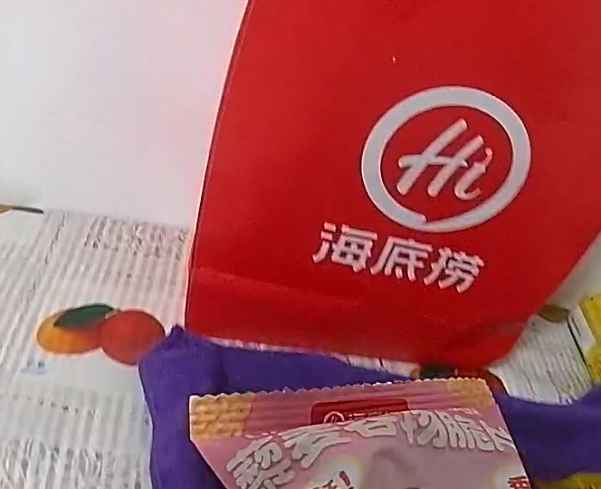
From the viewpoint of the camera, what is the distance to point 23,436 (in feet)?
0.849

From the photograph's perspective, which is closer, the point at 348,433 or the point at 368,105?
the point at 348,433

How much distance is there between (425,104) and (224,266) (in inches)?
5.63

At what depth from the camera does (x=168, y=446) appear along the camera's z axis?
24.1 centimetres

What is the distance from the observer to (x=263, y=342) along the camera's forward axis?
351 mm

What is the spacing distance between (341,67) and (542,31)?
0.298 ft

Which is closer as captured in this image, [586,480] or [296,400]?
[296,400]

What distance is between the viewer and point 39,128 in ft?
1.243

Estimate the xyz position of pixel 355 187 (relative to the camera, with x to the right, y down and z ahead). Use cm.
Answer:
(2.7, -2.9, 28.0)

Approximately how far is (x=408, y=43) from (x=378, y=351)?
0.669 feet

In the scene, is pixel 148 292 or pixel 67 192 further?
pixel 67 192

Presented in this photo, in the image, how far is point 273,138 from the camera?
26.6 cm

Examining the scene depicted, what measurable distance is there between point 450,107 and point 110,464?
0.790ft

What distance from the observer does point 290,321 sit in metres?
0.340

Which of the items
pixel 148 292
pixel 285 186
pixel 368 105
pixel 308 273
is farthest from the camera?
pixel 148 292

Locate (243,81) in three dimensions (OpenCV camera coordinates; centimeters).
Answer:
(-2.8, -7.5, 24.7)

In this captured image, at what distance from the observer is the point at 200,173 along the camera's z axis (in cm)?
41.0

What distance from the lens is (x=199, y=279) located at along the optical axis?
32.3cm

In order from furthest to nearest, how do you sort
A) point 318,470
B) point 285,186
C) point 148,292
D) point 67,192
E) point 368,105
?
point 67,192
point 148,292
point 285,186
point 368,105
point 318,470

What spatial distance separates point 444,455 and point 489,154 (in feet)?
0.646

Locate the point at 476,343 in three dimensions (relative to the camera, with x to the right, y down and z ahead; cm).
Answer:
(11.8, 6.5, 35.6)

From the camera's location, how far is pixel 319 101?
9.94 inches

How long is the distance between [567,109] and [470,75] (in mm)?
54
